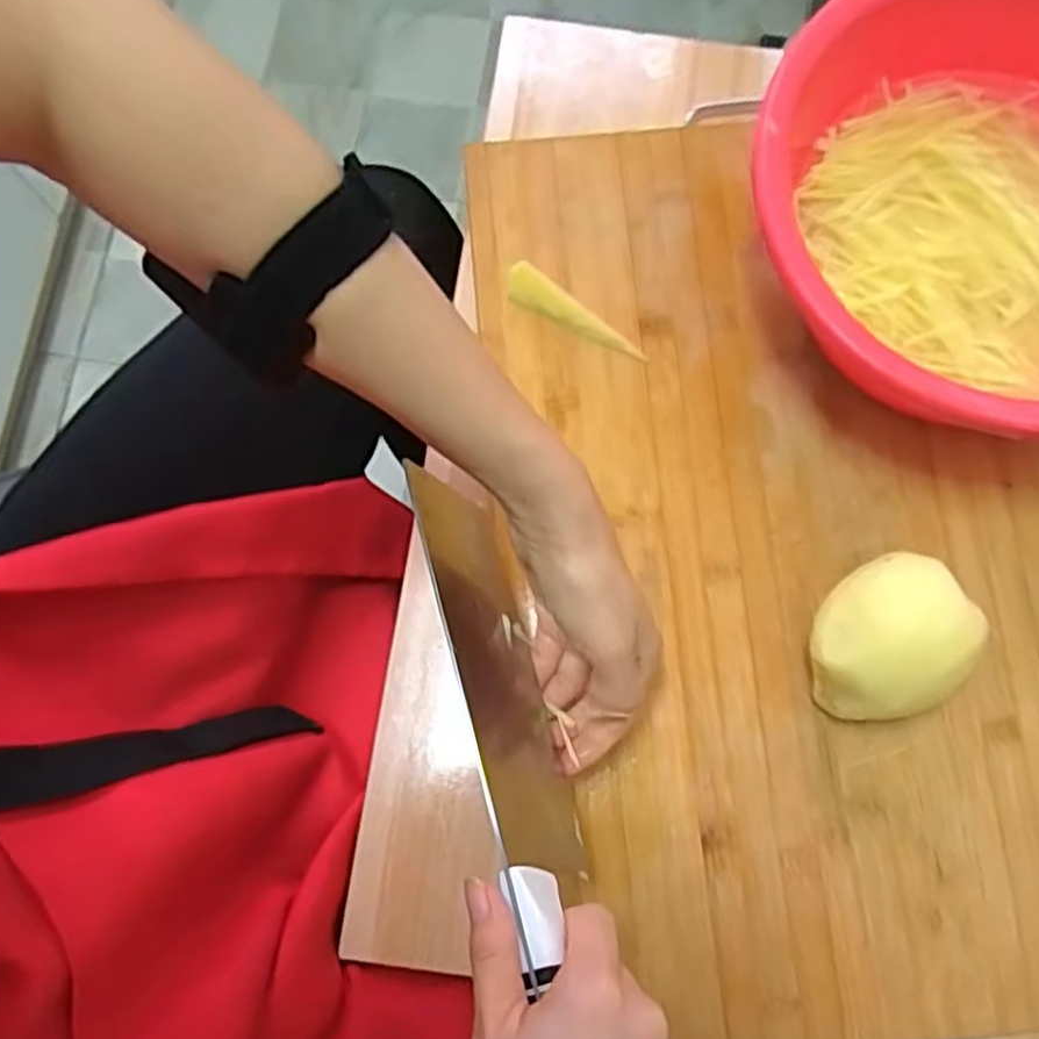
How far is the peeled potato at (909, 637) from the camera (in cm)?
40.8
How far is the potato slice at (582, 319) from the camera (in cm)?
46.4
